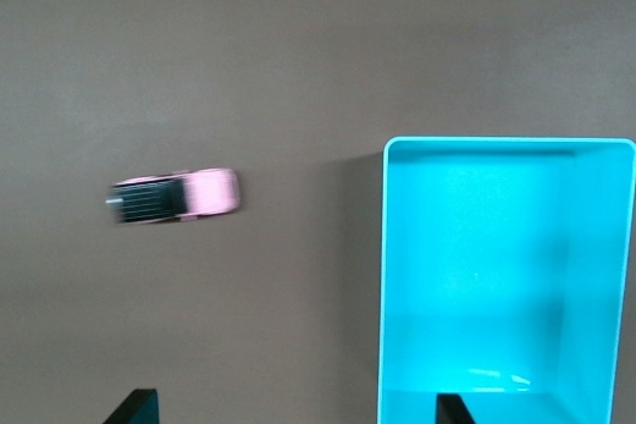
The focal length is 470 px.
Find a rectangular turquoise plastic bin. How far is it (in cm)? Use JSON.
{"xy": [507, 230], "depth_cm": 55.4}
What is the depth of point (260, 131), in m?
0.548
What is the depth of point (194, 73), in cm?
54.0
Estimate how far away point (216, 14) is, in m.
0.529
